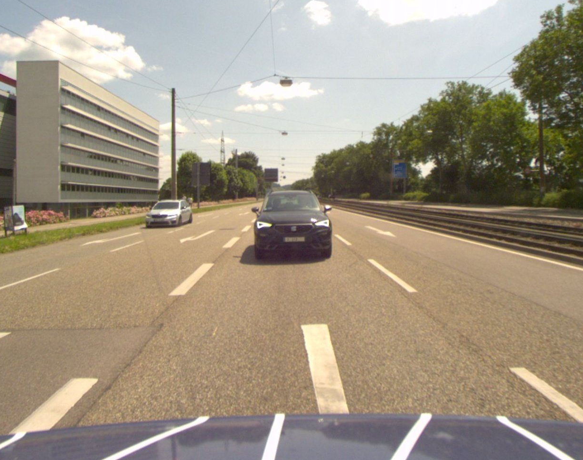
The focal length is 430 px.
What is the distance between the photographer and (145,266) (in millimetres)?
10309

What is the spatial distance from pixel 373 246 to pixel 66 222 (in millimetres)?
21692

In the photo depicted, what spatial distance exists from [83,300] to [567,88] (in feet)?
131

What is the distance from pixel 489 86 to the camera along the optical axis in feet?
186

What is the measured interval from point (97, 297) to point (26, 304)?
1.05 meters

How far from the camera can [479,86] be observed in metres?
57.8

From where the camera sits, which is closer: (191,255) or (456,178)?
(191,255)

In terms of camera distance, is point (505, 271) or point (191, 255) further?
point (191, 255)

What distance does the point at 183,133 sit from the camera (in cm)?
3982

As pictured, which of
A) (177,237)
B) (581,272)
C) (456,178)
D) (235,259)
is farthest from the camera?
(456,178)

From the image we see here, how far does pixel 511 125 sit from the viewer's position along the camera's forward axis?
162 feet

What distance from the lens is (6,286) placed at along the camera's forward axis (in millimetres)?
8569

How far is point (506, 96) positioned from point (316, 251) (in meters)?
56.7

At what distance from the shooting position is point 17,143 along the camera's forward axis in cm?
7305

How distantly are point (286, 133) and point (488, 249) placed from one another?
39038mm

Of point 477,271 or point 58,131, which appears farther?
point 58,131

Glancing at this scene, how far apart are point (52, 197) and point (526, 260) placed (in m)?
79.7

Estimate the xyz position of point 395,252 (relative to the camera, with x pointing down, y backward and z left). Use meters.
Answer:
(0.54, -11.47, -2.70)

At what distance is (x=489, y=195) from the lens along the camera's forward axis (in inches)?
2043

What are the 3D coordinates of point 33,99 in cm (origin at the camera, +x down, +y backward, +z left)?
(-2273, -7257, 4504)

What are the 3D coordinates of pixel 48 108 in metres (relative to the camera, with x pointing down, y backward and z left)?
(-21.26, -72.73, 42.45)

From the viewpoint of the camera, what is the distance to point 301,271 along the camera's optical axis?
9061 mm

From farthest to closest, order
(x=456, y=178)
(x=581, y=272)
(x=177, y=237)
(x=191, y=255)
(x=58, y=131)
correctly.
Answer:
(x=58, y=131), (x=456, y=178), (x=177, y=237), (x=191, y=255), (x=581, y=272)
